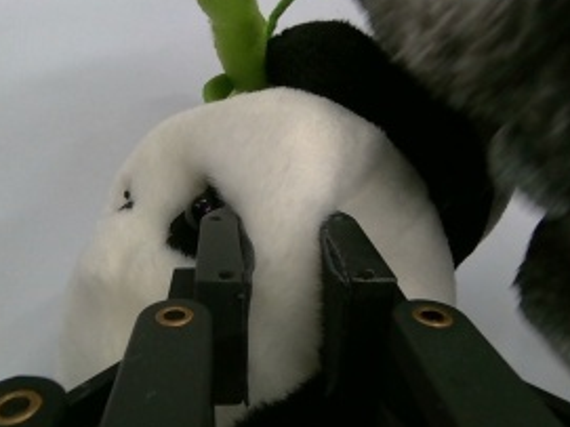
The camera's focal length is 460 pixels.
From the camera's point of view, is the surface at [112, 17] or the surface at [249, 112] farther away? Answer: Probably the surface at [112, 17].
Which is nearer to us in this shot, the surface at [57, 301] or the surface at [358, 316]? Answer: The surface at [358, 316] sits closer.
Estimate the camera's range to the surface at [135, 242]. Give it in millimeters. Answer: That's 110 millimeters.
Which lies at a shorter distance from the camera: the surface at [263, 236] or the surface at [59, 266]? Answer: the surface at [263, 236]
